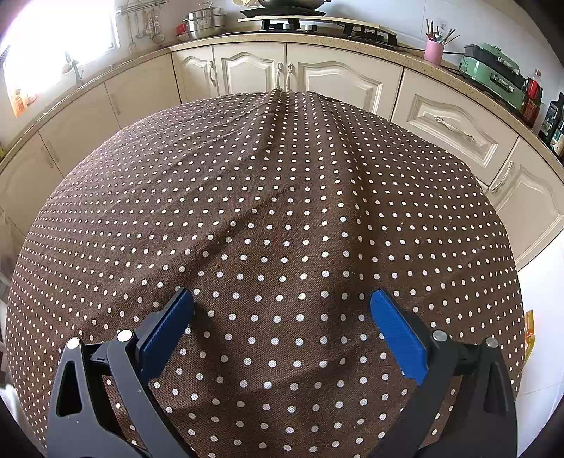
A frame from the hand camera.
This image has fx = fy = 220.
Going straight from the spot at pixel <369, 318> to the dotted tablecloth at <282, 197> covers 97 mm.
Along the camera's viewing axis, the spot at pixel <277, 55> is 611 mm out.
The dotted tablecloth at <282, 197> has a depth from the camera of 153 mm.
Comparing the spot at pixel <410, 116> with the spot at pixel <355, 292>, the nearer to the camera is the spot at pixel <355, 292>.
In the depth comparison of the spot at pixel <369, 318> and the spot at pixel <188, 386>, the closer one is the spot at pixel <188, 386>.
